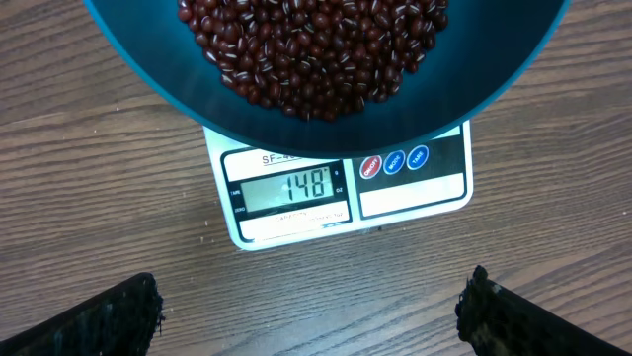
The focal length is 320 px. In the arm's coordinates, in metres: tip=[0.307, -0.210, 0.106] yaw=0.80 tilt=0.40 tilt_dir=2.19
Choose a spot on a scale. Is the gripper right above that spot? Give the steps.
Scale: at (294, 199)
Spot straight below the gripper: (302, 223)
Offset right in the picture ≈ -0.005 m
Offset up in the picture ≈ 0.015 m
Picture right, in the arm's axes = (cos(yaw), sin(yaw)) = (cos(0.80), sin(0.80)) = (0.697, 0.717)
Picture up, in the arm's axes = (-sin(yaw), cos(yaw)) = (-0.717, 0.697)
Move = offset right * picture right + offset up * picture up = -0.005 * (0.697, 0.717) + 0.015 * (-0.717, 0.697) = (-0.014, 0.007) m
New position = tip + move = (0.307, -0.210) + (-0.014, 0.007) = (0.293, -0.203) m
Length of the move = sqrt((-0.014)^2 + 0.007^2) = 0.016 m
Lined up (within 0.02 m)? 0.016 < 0.02, so yes
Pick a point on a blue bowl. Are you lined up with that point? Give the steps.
Blue bowl: at (495, 38)
Spot straight below the gripper: (302, 223)
Offset right in the picture ≈ 0.072 m
Offset up in the picture ≈ 0.088 m
Picture right, in the arm's axes = (cos(yaw), sin(yaw)) = (cos(0.80), sin(0.80)) = (0.697, 0.717)
Picture up, in the arm's axes = (-sin(yaw), cos(yaw)) = (-0.717, 0.697)
Move = offset right * picture right + offset up * picture up = 0.072 * (0.697, 0.717) + 0.088 * (-0.717, 0.697) = (-0.013, 0.113) m
New position = tip + move = (0.307, -0.210) + (-0.013, 0.113) = (0.294, -0.097) m
Length of the move = sqrt((-0.013)^2 + 0.113^2) = 0.114 m
Lined up (within 0.02 m)? 0.114 >= 0.02, so no
